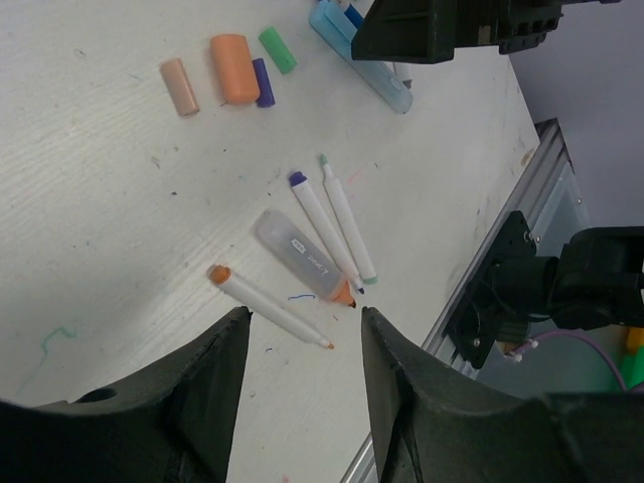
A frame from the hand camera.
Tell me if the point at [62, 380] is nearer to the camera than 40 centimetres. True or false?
true
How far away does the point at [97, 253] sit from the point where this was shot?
approx. 20.8 centimetres
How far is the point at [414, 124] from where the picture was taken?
approx. 38.1 centimetres
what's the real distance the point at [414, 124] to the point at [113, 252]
approx. 28.8 centimetres
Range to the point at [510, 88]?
approx. 50.9 centimetres
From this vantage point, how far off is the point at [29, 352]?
approx. 18.9 centimetres
